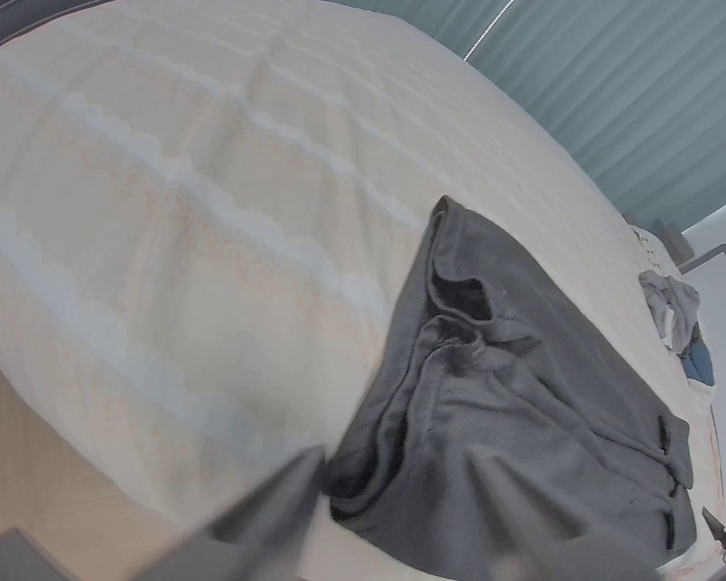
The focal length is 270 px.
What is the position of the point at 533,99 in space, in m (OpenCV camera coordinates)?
(0.858, -1.027, 1.117)

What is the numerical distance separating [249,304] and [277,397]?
0.123 ft

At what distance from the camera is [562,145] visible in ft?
3.943

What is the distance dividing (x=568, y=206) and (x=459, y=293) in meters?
0.434

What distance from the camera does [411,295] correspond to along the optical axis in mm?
141

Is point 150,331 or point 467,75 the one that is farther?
point 467,75

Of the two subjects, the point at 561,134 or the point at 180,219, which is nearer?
the point at 180,219

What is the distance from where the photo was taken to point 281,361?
0.100m

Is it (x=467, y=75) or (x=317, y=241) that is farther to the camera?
(x=467, y=75)

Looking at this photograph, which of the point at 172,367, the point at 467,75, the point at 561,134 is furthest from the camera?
the point at 561,134

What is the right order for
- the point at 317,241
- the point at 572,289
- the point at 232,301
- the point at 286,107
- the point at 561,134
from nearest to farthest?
the point at 232,301, the point at 317,241, the point at 286,107, the point at 572,289, the point at 561,134

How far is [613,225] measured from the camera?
644 millimetres

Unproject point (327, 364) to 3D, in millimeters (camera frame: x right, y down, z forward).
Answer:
(-14, 29, 106)

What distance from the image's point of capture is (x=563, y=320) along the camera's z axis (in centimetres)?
18.7

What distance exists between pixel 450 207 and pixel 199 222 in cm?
15.1

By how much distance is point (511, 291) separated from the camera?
0.175 meters

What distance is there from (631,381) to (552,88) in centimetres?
156.7

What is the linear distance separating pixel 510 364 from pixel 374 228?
0.110 m

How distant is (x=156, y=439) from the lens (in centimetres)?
7.0

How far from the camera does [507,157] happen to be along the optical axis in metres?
0.354

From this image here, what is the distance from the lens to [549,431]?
5.20 inches

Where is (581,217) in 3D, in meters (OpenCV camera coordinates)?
(0.418, -0.153, 0.429)

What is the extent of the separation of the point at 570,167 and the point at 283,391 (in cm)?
100.7
